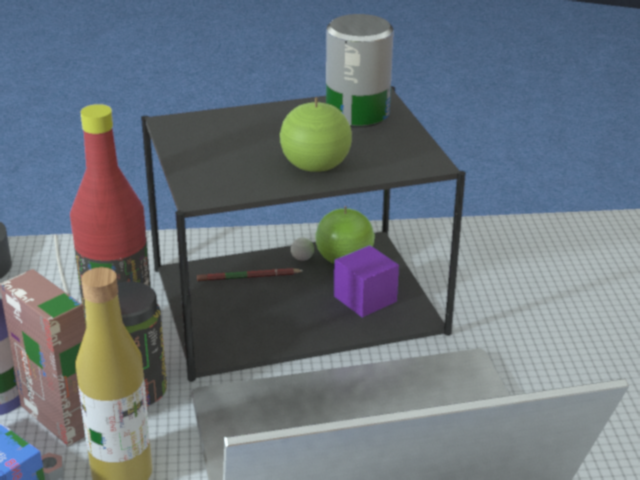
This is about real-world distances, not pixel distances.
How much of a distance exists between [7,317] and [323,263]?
1.412 ft

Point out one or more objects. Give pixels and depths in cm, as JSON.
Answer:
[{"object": "pencil", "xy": [247, 274], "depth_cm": 137.5}, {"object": "ball", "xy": [302, 248], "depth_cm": 139.4}]

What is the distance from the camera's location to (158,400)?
119.6 centimetres

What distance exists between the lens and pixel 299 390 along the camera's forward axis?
1.19 metres

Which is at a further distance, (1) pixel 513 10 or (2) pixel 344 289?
(1) pixel 513 10

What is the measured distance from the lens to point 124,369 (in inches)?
39.85

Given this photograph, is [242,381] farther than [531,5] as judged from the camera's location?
No

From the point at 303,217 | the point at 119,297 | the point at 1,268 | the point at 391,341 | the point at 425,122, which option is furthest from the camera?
the point at 425,122

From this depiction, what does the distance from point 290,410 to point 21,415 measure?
282 mm

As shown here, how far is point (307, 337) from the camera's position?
50.35 inches

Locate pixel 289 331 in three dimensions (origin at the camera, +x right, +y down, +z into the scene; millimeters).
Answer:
(-35, 105, 1288)

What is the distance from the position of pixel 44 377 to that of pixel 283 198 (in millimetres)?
296

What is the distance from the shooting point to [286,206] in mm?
3062

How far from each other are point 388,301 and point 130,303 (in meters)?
0.34

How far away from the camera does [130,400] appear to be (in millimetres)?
1030

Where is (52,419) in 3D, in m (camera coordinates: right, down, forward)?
(-0.271, 0.182, 1.136)

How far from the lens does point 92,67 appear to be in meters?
3.84

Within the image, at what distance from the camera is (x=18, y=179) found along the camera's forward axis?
3.18m
